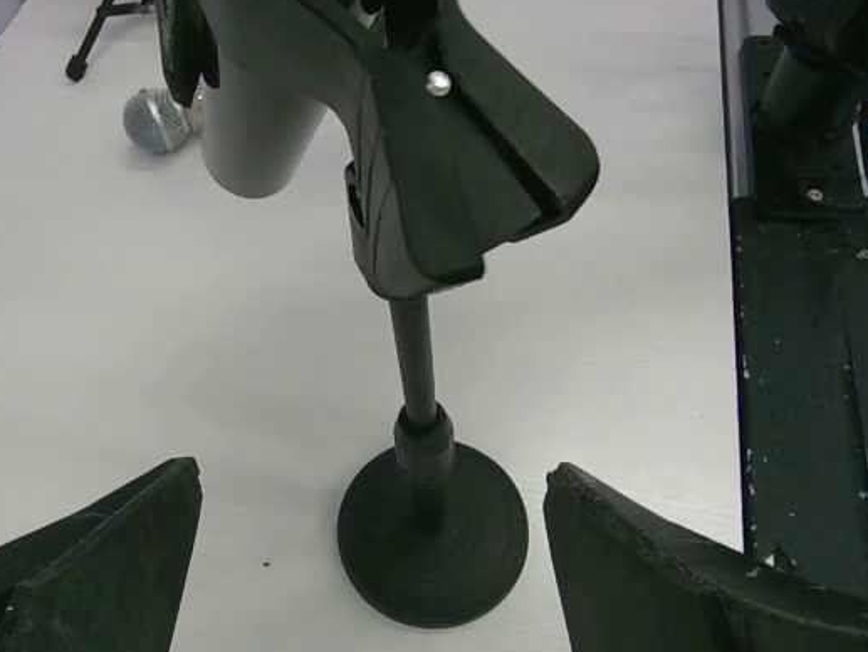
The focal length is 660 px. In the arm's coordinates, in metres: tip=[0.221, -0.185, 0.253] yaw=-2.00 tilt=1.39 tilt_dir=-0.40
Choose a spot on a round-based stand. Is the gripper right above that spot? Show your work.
Round-based stand: at (442, 578)
Spot straight below the gripper: (436, 649)
Error right in the picture ≈ 0.005 m
Error up in the picture ≈ 0.034 m
Picture right, in the arm's axes = (cos(yaw), sin(yaw)) = (cos(-2.00), sin(-2.00)) = (-0.416, -0.909)
Picture up, in the arm's axes = (-sin(yaw), cos(yaw)) = (0.909, -0.416)
Move = error right · picture right + error up · picture up = 0.005 · (-0.416, -0.909) + 0.034 · (0.909, -0.416) = (0.029, -0.019) m
New position = tip + move = (0.221, -0.185) + (0.029, -0.019) = (0.250, -0.204) m
Distance to move = √(0.029² + (-0.019)²) = 0.035 m
Lined up (within 0.02 m)? 0.035 ≥ 0.02, so no
